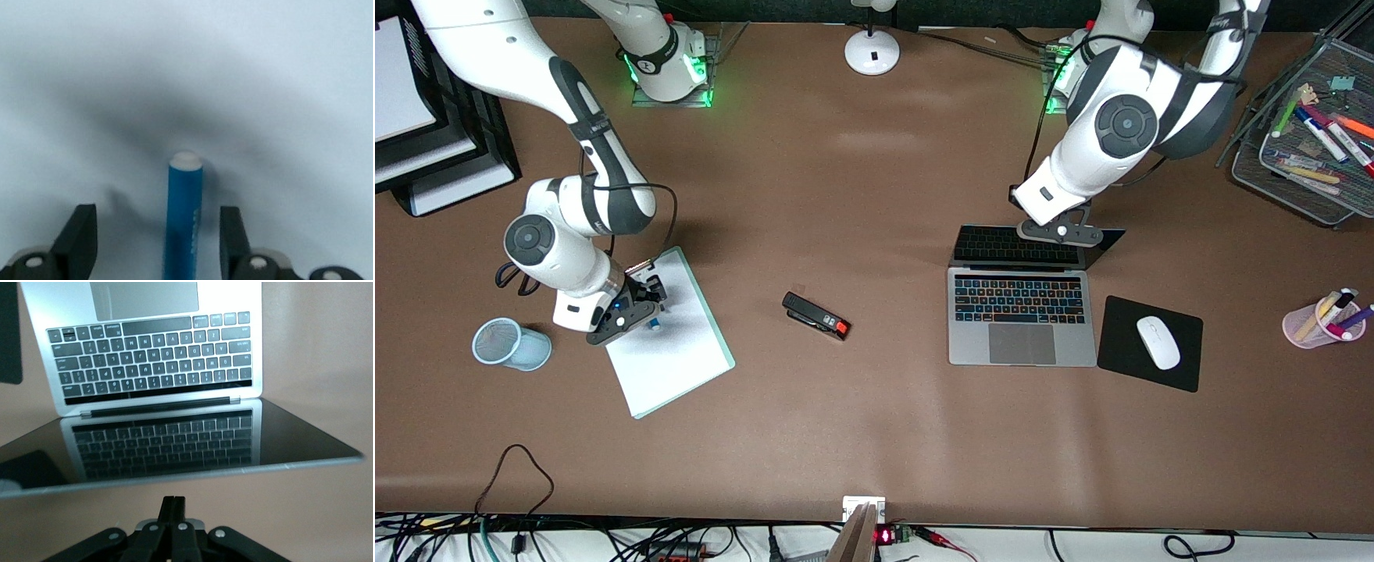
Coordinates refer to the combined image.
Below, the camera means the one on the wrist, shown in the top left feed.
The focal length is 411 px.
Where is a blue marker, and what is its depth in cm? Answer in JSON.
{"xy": [183, 243], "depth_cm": 19.1}
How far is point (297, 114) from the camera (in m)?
0.20
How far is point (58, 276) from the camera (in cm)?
11.4
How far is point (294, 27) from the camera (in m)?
0.19
